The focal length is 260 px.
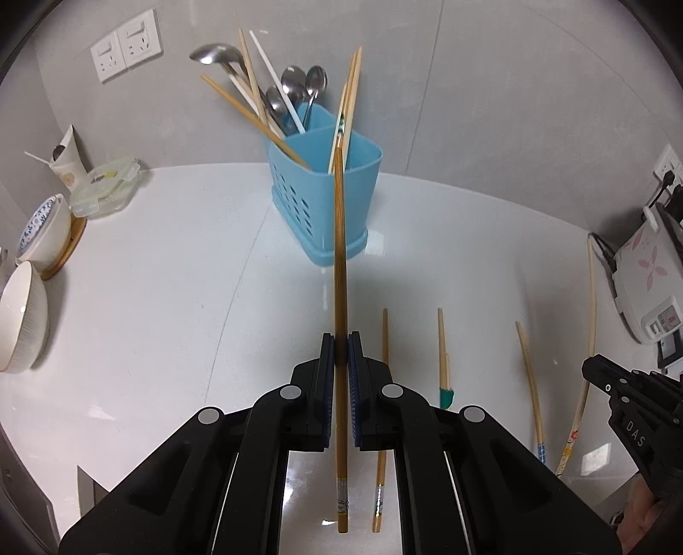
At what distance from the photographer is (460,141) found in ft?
1.072

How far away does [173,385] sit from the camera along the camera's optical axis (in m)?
0.233

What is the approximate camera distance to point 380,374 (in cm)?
8.7

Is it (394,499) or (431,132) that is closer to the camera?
(394,499)

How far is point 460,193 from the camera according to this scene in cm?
39.8

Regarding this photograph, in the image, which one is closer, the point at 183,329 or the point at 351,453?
the point at 351,453

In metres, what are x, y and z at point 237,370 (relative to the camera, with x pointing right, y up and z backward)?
(-0.105, -0.094, -0.249)

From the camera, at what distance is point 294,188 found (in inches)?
9.90

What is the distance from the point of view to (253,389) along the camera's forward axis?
24.0cm

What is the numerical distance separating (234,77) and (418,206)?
0.310 metres

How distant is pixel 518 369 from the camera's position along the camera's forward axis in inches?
9.94

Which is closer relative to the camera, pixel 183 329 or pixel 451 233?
pixel 183 329

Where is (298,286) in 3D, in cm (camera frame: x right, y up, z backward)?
(-4.7, -0.7, -30.0)

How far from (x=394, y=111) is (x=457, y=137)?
10.4cm

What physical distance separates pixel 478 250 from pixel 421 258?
0.312 feet

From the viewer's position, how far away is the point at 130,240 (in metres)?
0.331

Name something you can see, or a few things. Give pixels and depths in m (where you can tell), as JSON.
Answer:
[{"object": "blue utensil holder", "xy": [328, 200]}, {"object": "dark bamboo chopstick", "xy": [339, 255], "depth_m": 0.137}, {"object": "lidded food box", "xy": [104, 188]}]

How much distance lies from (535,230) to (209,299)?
52.7 cm
